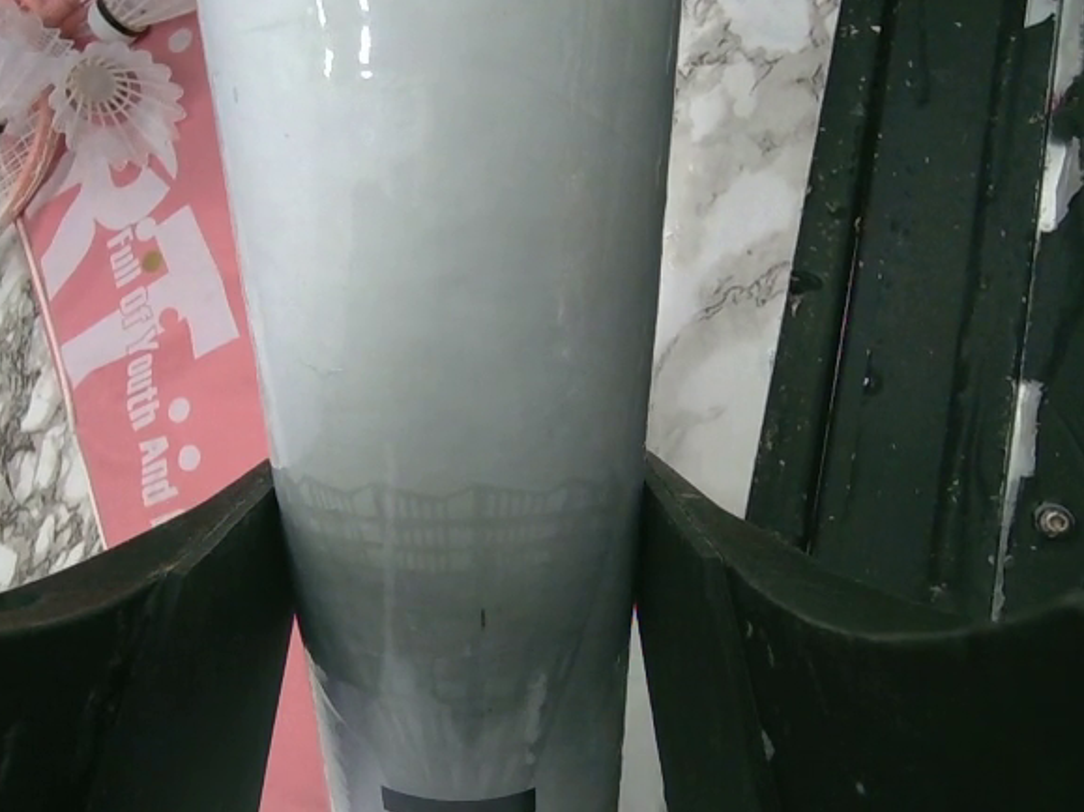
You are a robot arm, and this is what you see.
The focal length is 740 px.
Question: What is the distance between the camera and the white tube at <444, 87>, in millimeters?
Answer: 78

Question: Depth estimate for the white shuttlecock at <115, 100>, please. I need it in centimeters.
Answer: 40.7

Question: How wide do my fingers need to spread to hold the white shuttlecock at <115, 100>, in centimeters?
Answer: 6.8

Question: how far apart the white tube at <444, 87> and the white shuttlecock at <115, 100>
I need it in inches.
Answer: 16.1

